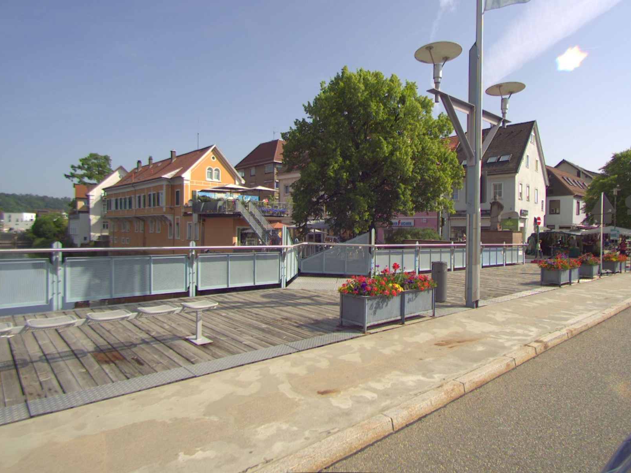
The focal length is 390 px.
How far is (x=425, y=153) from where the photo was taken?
967 inches

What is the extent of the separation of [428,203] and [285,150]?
1049 cm

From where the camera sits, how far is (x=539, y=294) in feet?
29.5

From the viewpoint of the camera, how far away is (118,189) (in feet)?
197

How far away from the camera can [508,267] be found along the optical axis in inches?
629

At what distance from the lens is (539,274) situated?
1342cm

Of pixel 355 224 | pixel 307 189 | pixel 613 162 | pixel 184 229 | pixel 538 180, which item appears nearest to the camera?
pixel 355 224

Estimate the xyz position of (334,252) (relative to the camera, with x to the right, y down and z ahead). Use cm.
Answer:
(57, 45, 1173)

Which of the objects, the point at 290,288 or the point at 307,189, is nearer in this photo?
the point at 290,288

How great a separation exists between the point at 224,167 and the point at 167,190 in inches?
289

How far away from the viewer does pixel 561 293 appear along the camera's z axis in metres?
9.08

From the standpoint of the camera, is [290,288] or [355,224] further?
[355,224]

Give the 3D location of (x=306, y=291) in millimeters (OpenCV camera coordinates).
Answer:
(-192, 1184, 8711)

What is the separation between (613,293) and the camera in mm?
9200

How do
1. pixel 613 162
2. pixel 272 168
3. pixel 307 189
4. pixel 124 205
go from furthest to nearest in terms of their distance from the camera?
1. pixel 272 168
2. pixel 124 205
3. pixel 613 162
4. pixel 307 189

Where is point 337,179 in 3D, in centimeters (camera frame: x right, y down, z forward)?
(162, -409, 2884)

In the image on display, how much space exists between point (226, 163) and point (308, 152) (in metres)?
22.8

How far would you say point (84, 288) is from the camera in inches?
273

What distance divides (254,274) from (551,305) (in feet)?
20.7

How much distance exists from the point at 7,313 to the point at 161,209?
44506mm

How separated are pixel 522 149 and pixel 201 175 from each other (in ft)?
117

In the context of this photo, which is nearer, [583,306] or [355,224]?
[583,306]

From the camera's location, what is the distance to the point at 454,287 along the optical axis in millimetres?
9965
